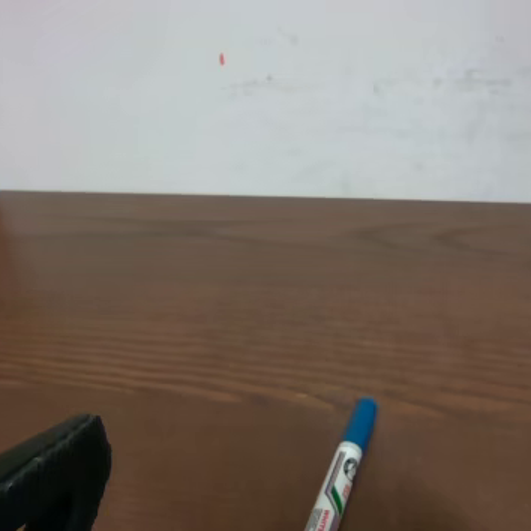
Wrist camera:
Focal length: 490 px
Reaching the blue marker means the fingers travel 0.004 m right, 0.143 m down and 0.109 m forward.
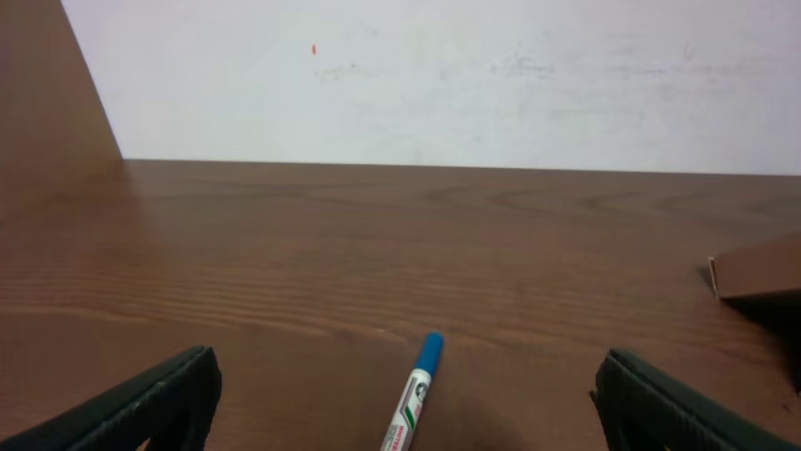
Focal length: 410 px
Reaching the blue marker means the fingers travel 0.004 m right, 0.143 m down and 0.110 m forward.
